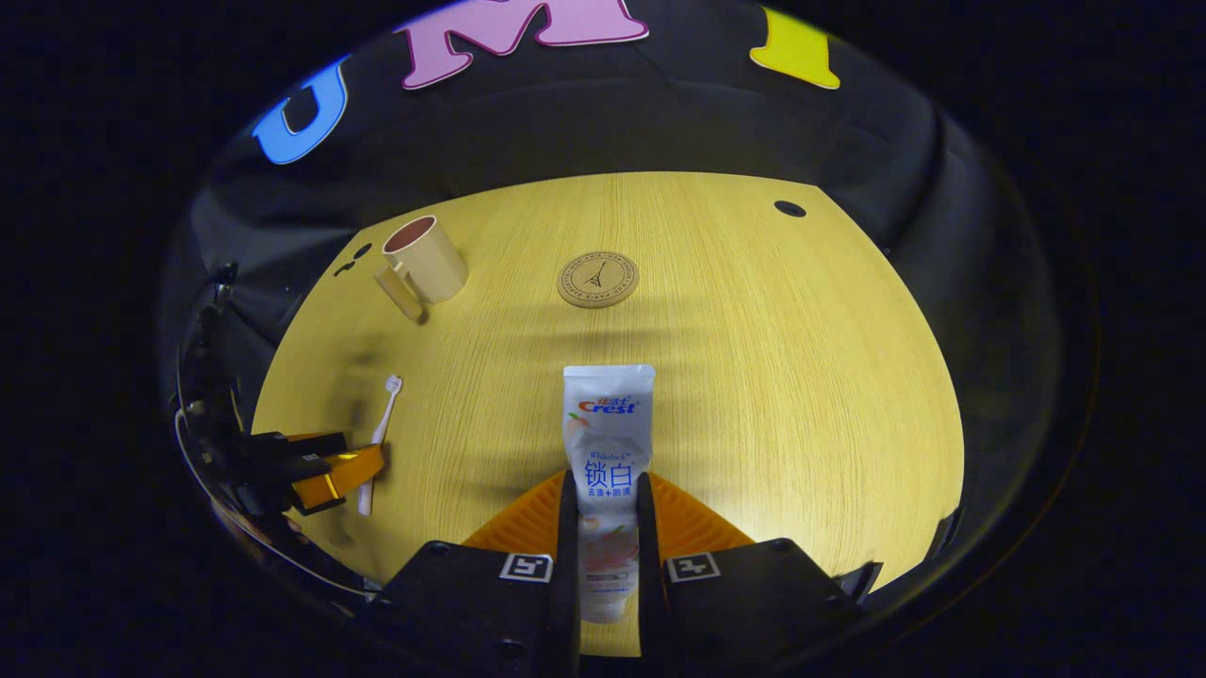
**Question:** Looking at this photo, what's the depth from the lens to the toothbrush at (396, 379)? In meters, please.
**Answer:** 0.283 meters

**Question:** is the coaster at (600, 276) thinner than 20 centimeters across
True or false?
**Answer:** true

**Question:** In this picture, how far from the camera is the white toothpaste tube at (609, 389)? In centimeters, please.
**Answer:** 14.6 centimeters

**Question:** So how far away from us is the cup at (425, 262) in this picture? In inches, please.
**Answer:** 11.9 inches

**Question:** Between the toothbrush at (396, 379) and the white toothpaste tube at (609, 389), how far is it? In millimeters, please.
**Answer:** 274 millimeters

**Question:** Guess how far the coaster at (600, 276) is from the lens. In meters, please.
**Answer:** 0.347 meters

